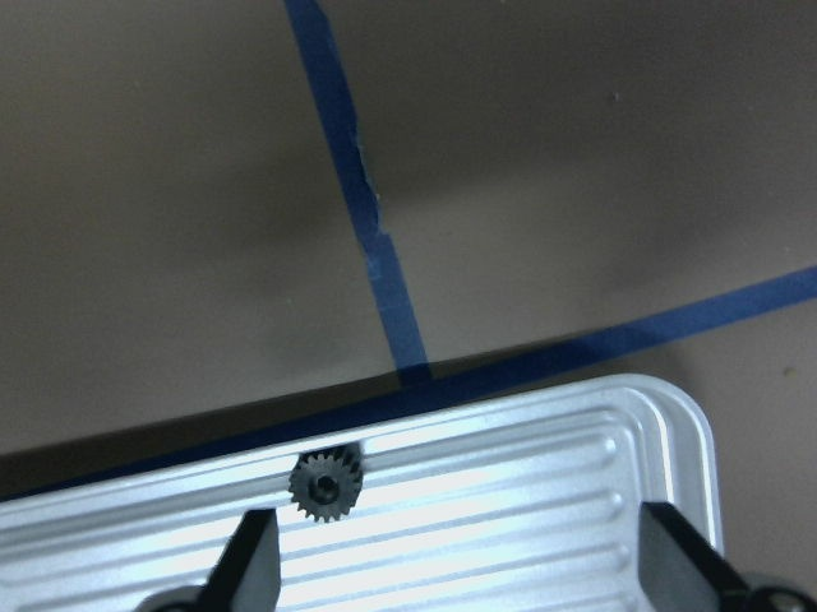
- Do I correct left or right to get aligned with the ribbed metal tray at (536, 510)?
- right
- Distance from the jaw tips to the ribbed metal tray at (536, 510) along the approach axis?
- Looks like 3.4 cm.
